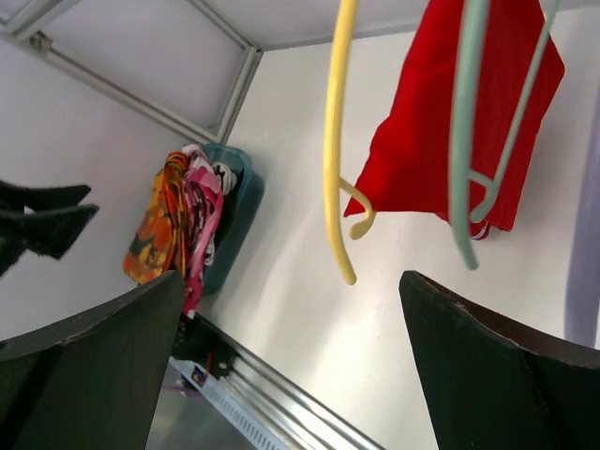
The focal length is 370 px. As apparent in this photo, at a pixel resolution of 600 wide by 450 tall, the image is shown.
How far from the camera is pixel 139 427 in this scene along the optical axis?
0.11 meters

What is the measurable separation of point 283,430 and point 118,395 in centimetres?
61.7

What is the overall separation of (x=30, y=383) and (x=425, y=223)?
1.903ft

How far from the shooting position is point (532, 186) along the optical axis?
50.5 centimetres

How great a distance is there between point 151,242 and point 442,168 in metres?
0.65

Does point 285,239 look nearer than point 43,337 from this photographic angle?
No

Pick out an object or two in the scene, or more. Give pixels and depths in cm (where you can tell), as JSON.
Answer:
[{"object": "hanger", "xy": [461, 141]}, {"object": "teal bin", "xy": [236, 211], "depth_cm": 75.2}]

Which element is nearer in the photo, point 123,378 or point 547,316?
point 123,378

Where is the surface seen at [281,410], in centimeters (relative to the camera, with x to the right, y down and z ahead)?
(-3.2, 32.1, 64.5)

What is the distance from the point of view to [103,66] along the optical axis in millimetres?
809

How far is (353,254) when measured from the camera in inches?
25.63

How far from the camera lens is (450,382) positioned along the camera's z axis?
103 mm

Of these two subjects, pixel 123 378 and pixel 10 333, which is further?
pixel 10 333

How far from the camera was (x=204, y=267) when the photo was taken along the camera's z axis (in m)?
0.74

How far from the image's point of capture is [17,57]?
0.69 m

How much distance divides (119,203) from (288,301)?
50.2 centimetres

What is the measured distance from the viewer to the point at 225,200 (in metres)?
0.74

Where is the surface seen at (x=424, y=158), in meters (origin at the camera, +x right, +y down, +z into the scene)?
(0.092, -0.051, 0.272)
